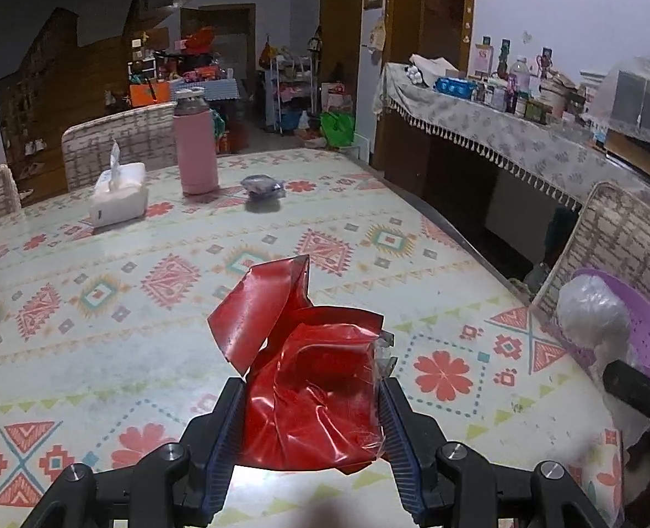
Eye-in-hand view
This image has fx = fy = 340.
Could you check if the point at (140,82) is closer to the camera than 3100mm? (Y/N)
=> Y
Out of the point at (146,114) and the point at (129,351), which one is the farther away? Use a full sentence.
=> When the point at (146,114) and the point at (129,351) are compared by camera distance, the farther is the point at (146,114).
In this picture, how far from the camera is the point at (420,19) in mm? Use a full sentence.
=> The point at (420,19) sits 2256mm from the camera.
How far from the point at (583,399) is the point at (137,219) in mm? Use a full sentence.
=> A string stretched from the point at (137,219) to the point at (583,399) would measure 640mm.
Let me know the depth of the point at (137,219). Answer in mm. Use a full sentence.
=> The camera sees the point at (137,219) at a depth of 486mm.
Depth to the point at (583,399), please. Answer in mm. Use a full sentence.
=> The z-distance from the camera to the point at (583,399) is 237mm.
So how far away from us is the point at (522,132) in this picture in mm? Use a full sentence.
=> Looking through the camera, the point at (522,132) is about 979mm away.
How far is the point at (146,114) located from the point at (522,132) in mm? Use a full sentence.
=> The direct distance between the point at (146,114) and the point at (522,132) works out to 1224mm.
